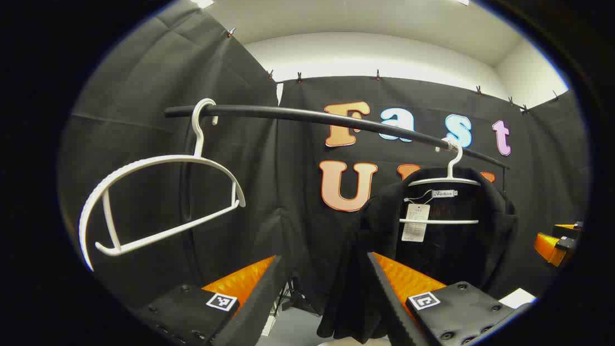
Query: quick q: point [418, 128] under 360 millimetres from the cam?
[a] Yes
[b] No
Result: b
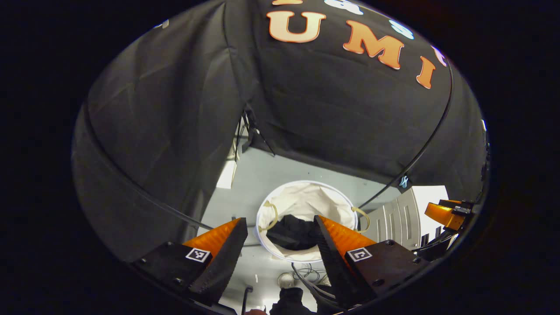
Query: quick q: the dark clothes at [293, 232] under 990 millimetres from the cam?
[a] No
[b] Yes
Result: b
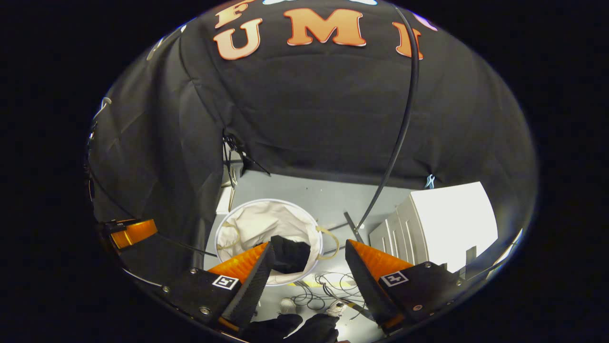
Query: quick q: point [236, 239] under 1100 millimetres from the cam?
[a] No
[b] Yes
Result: b
